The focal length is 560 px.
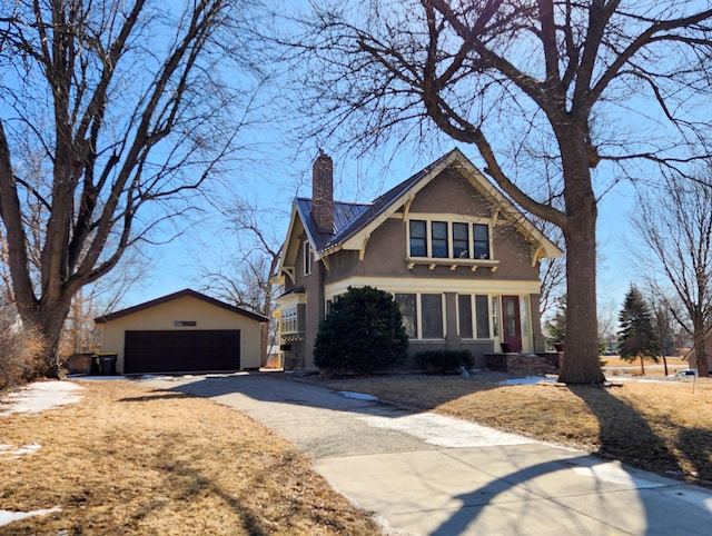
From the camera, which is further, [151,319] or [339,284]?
[151,319]

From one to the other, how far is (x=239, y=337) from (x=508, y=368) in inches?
496

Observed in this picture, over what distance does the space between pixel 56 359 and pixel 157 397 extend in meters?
5.98

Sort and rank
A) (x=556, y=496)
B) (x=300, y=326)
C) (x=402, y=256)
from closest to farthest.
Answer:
(x=556, y=496), (x=402, y=256), (x=300, y=326)

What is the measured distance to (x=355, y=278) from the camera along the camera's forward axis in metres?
19.4

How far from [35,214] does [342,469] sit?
22.3 m

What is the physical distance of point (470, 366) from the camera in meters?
18.4

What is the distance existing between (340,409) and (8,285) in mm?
25242

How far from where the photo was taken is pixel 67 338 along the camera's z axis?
3084 centimetres

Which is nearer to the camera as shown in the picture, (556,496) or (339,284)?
(556,496)

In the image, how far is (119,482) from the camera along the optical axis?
5.04 meters

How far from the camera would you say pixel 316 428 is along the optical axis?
877 cm

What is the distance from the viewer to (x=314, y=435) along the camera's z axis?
26.9ft

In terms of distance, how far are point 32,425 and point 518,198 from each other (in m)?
10.7

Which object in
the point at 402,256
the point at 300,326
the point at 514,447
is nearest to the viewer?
the point at 514,447

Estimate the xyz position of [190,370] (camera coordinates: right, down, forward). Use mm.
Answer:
(-7392, 4604, 24859)

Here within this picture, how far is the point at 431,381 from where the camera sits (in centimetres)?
1498

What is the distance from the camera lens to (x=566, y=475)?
5996mm

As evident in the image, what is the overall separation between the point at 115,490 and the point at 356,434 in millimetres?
4131

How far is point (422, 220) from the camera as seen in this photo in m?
20.6

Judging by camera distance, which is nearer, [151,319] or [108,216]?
[108,216]

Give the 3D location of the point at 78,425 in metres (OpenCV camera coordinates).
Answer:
(-3.88, 2.20, 7.77)

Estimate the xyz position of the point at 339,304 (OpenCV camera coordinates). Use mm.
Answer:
(-523, 1171, 18000)
